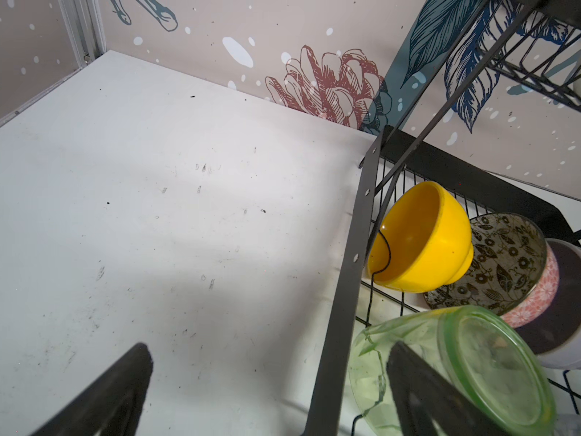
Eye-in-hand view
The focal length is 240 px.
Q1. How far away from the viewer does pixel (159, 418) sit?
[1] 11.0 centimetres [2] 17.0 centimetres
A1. 2

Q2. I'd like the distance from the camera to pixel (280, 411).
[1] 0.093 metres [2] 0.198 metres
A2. 2

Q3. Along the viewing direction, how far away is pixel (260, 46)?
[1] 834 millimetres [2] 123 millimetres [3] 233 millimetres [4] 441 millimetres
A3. 4

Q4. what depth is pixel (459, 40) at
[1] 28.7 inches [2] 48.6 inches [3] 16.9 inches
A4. 3

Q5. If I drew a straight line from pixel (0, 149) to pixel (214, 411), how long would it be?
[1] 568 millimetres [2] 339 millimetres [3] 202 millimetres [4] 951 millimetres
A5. 2

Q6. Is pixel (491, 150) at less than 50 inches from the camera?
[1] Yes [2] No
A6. 1

